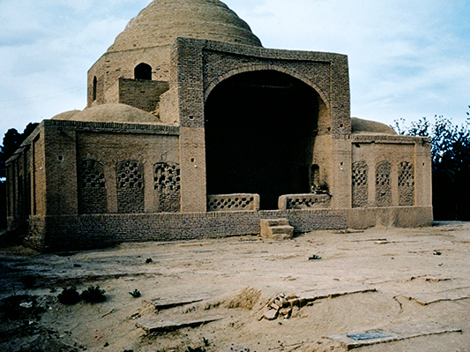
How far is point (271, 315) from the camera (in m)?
6.578
